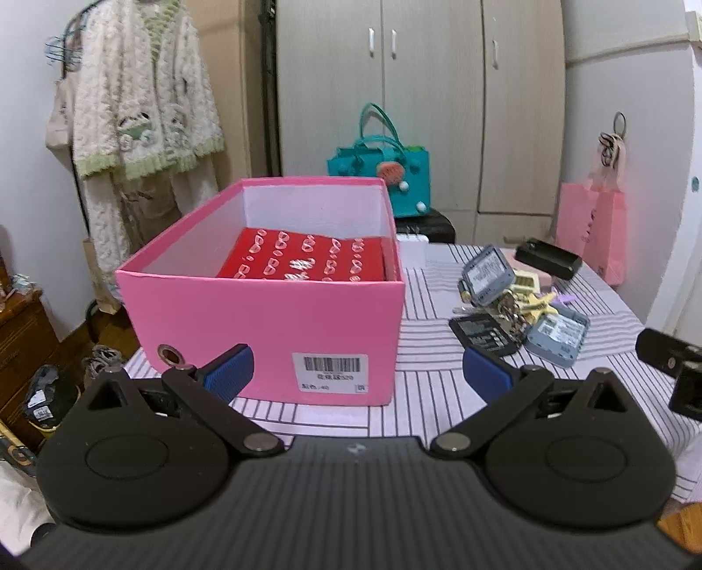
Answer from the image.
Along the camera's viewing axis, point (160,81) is 793 mm out.
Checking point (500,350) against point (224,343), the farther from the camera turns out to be point (500,350).
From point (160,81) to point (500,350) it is 1157 mm.
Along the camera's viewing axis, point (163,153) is 853 mm out.
